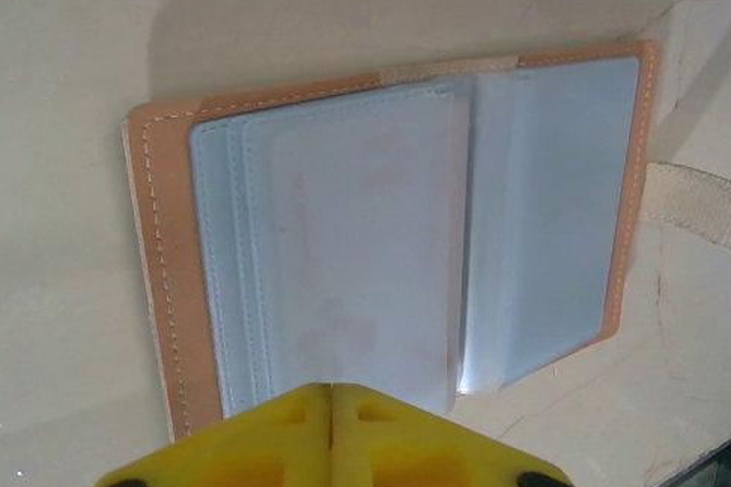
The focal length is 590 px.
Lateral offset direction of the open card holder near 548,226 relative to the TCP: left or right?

I'm going with right.

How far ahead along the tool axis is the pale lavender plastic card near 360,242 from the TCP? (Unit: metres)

Roughly 0.051 m.

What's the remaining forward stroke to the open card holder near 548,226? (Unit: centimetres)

Around 8.2 cm to go.

